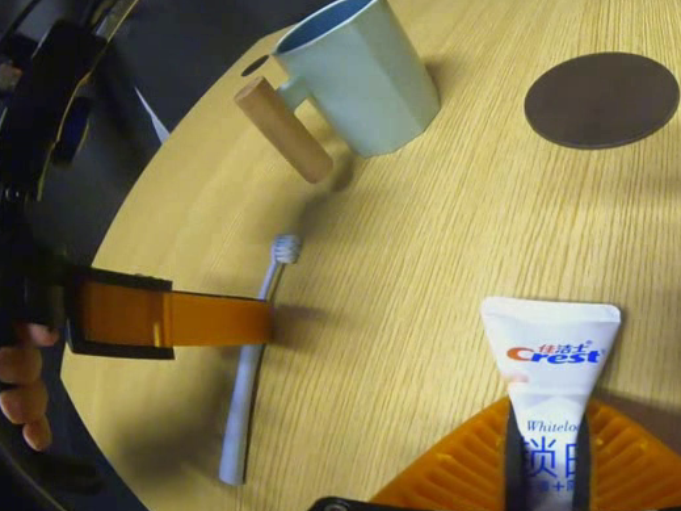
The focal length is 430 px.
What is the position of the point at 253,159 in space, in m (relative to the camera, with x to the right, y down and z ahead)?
(-0.086, -0.093, 0.376)

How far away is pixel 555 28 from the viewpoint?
9.16 inches

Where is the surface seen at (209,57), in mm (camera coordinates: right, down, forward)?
(-323, -421, 754)

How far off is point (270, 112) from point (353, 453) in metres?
0.186

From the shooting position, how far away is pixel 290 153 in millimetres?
231

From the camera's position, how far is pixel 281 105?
209 mm

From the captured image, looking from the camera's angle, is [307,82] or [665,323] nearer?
[665,323]

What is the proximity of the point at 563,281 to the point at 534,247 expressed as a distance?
0.89 inches

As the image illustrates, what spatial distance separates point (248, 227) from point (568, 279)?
0.235 metres

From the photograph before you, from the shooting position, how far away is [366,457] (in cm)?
17.0

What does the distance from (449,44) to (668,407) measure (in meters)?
0.322

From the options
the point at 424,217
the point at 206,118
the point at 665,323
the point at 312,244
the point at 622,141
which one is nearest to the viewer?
the point at 665,323

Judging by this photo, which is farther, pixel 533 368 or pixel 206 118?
pixel 206 118

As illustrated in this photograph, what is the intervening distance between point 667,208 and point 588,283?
0.164 ft

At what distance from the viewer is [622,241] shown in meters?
0.137

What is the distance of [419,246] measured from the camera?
20.4 cm

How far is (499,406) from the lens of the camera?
128 mm

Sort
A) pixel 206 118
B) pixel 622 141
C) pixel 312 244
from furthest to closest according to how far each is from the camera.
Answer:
1. pixel 206 118
2. pixel 312 244
3. pixel 622 141

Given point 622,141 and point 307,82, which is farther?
point 307,82

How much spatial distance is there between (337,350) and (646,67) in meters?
0.240

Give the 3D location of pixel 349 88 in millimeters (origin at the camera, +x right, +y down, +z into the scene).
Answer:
(-2, -101, 219)

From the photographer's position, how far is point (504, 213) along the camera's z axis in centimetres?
18.1

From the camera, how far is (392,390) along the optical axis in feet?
0.577
